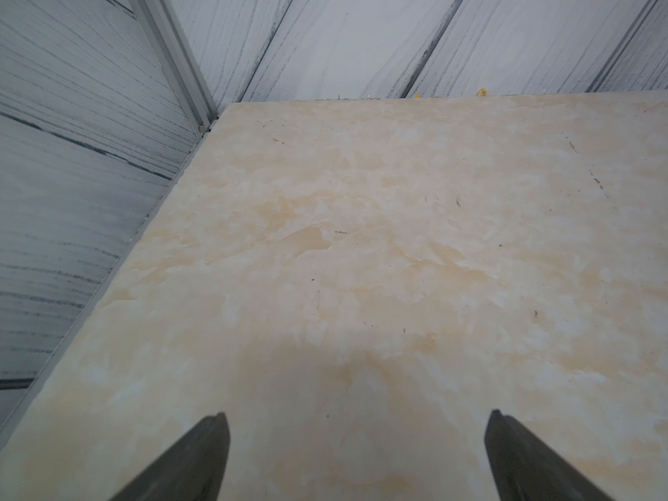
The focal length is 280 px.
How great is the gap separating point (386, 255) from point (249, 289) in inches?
4.06

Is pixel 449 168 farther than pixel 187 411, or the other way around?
pixel 449 168

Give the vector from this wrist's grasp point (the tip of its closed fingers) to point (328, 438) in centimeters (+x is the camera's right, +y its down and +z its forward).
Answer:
(-0.7, 3.9, 5.2)

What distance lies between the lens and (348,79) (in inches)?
13.97

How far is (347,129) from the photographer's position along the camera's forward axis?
0.317 m

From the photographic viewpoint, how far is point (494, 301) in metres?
0.181

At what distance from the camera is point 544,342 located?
0.530 ft

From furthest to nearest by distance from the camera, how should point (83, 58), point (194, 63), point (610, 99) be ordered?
1. point (194, 63)
2. point (610, 99)
3. point (83, 58)

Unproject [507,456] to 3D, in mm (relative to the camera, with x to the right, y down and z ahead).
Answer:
(50, 56, 77)

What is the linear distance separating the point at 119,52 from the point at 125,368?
0.311 metres

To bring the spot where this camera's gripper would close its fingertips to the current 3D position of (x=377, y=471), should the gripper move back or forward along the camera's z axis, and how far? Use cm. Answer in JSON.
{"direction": "forward", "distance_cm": 4.1}

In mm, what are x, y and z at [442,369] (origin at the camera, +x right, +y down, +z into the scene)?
(64, 65, 159)

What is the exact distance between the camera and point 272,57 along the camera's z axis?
356 mm

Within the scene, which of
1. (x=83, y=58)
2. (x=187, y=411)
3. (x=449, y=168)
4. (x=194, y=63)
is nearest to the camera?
(x=187, y=411)

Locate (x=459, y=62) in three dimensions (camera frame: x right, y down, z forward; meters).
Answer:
(0.147, -0.205, 0.327)

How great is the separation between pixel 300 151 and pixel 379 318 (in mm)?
193

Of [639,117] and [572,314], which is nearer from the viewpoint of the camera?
[572,314]

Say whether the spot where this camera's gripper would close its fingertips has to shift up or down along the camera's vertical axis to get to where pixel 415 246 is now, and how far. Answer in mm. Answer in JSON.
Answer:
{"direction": "up", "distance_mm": 56}

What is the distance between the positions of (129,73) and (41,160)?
0.131 metres

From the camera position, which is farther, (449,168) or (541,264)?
(449,168)

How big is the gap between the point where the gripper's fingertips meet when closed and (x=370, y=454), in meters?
0.065

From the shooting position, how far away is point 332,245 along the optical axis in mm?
221

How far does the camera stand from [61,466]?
151 mm

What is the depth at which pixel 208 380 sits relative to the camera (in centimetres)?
16.9

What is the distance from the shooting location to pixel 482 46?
12.36 inches

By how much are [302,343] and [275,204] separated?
0.126 m

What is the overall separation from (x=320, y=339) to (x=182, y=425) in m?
0.087
